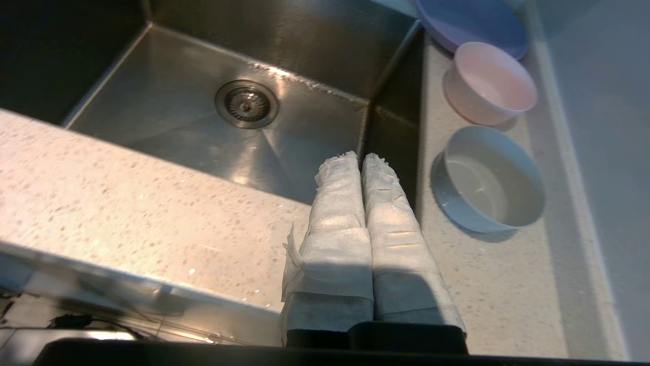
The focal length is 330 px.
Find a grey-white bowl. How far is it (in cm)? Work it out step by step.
Position in the image: (490, 178)
Endpoints: (432, 186), (538, 171)
Span in pixels = sqrt((538 - 432)^2 + (186 - 171)^2) = 107 px
True span ≈ 12.2 cm
Depth = focal length * true span / span in pixels = 330 * 12.2 / 107 = 37.6 cm
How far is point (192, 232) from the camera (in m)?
0.270
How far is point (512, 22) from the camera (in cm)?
57.7
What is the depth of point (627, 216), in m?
0.329
